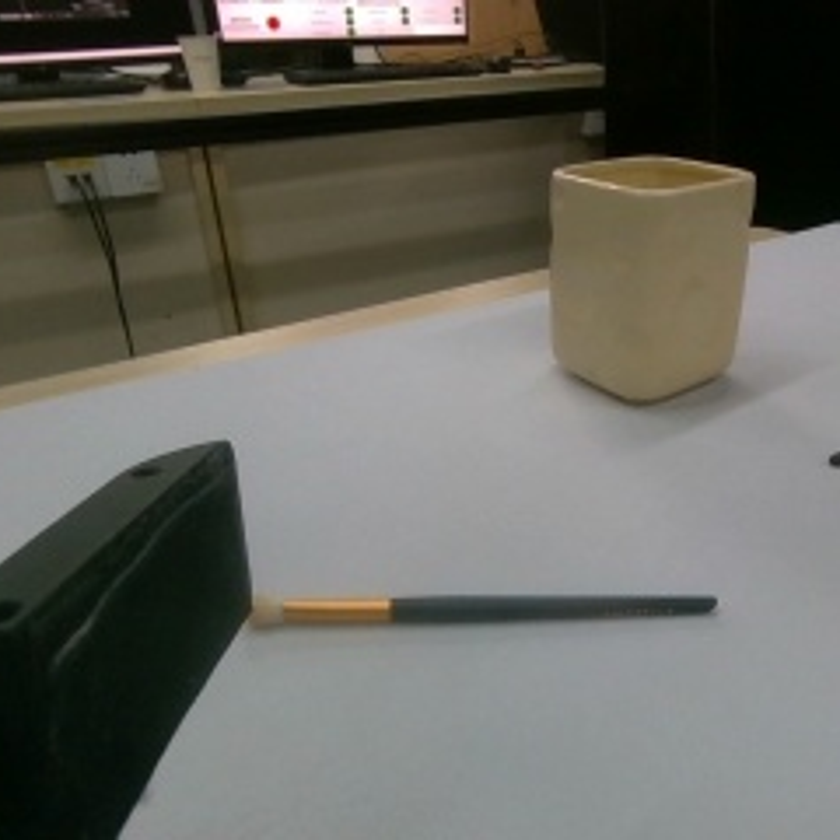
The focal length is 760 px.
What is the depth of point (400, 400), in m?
0.407
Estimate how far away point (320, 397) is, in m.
0.411
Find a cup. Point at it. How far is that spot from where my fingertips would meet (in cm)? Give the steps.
Where the fingertips would meet: at (587, 470), depth ≈ 11.4 cm
Cup: at (652, 278), depth ≈ 35.8 cm
Forward = object depth − fingertip depth = 35.8 − 11.4 = 24.4 cm
Right of the fingertips ≈ 5.1 cm
Down from the fingertips ≈ -7.4 cm
Straight-line distance = √(forward² + right² + down²) = √(24.4² + 5.1² + (-7.4)²) = 26.0 cm
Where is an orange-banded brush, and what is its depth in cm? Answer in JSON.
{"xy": [481, 614], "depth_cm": 25.6}
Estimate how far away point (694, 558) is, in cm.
28.6
